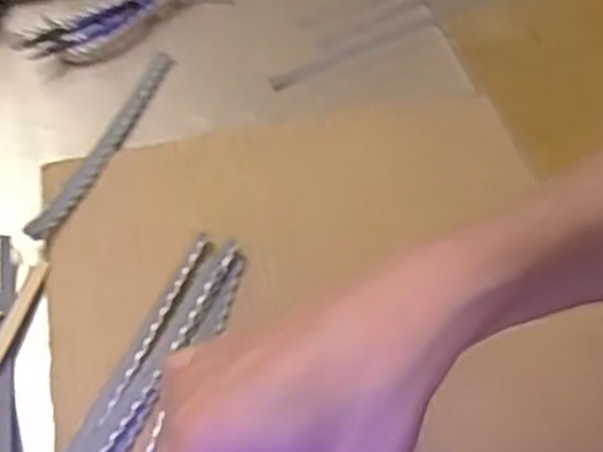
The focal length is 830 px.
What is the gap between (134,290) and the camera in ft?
1.54

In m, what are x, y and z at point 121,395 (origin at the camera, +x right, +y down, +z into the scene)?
(-0.092, 0.087, 0.416)

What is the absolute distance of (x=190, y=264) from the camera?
461mm

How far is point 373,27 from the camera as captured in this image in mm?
597

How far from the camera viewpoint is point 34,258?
0.47 metres

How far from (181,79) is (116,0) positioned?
9.1cm

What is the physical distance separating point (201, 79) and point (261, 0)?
9.0 centimetres

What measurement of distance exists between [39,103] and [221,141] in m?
0.14

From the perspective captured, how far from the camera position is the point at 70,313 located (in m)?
0.45

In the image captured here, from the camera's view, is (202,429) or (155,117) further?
(155,117)

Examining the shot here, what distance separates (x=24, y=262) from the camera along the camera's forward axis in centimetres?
47.4

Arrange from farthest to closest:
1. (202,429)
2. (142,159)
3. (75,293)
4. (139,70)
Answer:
1. (139,70)
2. (142,159)
3. (75,293)
4. (202,429)

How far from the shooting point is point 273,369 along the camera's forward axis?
0.869ft

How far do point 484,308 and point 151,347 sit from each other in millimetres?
206

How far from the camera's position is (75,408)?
41.9 cm

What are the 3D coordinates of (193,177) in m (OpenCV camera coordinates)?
(-0.067, -0.030, 0.506)

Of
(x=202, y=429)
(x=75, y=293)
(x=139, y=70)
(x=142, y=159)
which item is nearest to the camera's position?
(x=202, y=429)

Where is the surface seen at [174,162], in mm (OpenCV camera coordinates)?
(-80, -40, 514)

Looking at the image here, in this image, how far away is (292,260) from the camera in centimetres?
47.7

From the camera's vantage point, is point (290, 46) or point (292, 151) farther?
point (290, 46)

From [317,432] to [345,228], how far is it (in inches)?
9.69

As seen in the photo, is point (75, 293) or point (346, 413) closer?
point (346, 413)

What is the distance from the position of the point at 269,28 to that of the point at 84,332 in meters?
0.26
